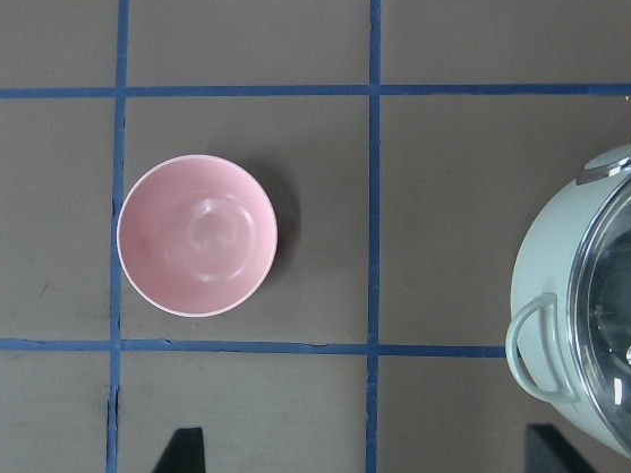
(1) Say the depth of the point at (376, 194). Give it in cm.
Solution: 48.0 cm
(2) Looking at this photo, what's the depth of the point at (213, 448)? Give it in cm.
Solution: 47.9 cm
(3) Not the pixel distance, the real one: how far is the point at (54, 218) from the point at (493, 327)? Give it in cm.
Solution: 42.0 cm
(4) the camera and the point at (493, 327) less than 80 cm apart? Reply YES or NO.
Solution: YES
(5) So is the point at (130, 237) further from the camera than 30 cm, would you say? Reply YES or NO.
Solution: YES
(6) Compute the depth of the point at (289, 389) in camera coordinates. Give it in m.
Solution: 0.477 m
